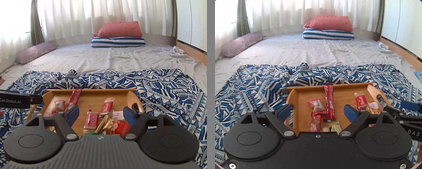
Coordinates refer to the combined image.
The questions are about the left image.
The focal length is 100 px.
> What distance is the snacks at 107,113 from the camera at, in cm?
28.3cm.
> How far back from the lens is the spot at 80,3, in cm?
112.0cm.
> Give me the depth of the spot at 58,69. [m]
0.654m.
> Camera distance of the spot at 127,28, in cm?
103.4cm.
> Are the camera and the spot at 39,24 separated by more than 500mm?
Yes.
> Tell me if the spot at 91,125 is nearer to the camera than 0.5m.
Yes.
